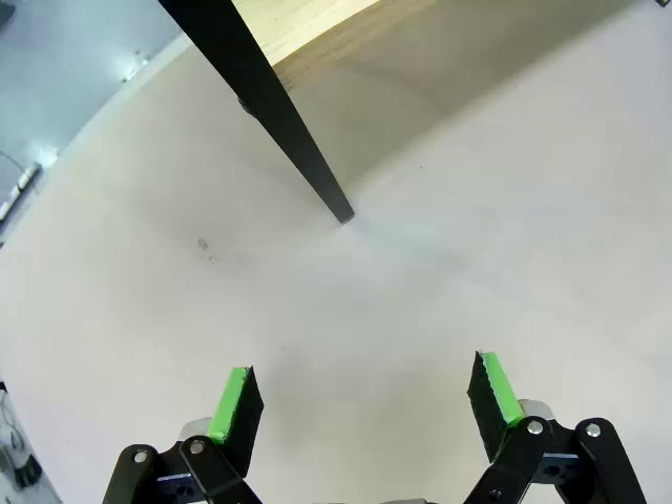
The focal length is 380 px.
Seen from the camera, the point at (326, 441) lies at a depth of 0.23m.
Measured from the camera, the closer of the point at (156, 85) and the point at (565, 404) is the point at (565, 404).
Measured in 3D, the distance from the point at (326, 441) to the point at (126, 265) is 0.20m.
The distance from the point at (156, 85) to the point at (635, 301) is 0.42m.
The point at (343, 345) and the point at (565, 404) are 0.16m apart.
